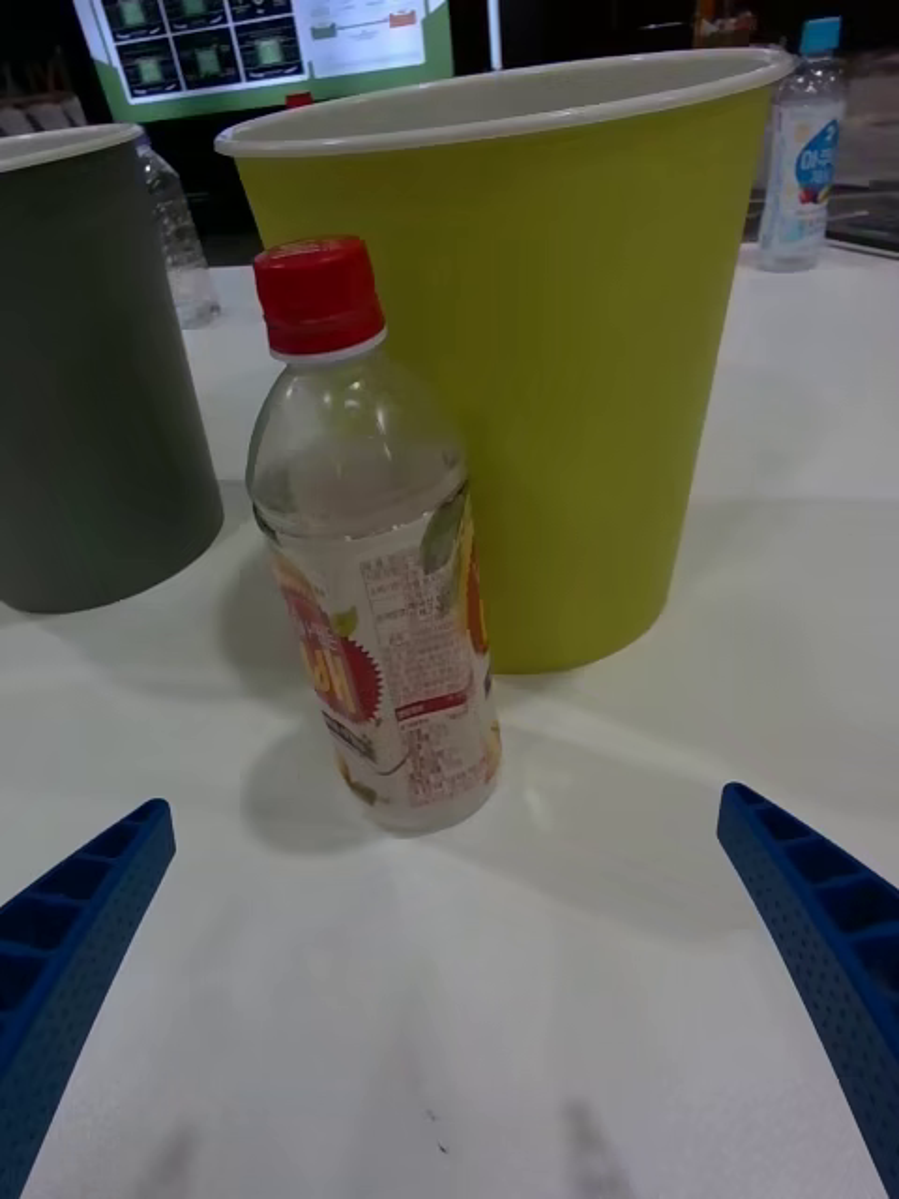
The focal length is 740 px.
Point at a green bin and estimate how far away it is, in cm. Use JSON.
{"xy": [542, 340], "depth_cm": 23.8}
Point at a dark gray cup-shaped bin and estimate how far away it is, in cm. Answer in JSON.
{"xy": [85, 373], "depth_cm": 36.8}
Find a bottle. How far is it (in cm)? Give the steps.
Location: (375, 564)
Opposite edges: (274, 566), (471, 500)
Size in the image = √((471 − 274)² + (566 − 500)²) = 208 px
Actual size ≈ 6.4 cm
Distance from the camera = focal length × actual size / size in the image = 740 × 6.4 / 208 = 22.8 cm
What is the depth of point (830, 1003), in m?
0.097
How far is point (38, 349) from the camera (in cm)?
34.7
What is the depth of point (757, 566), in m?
0.393
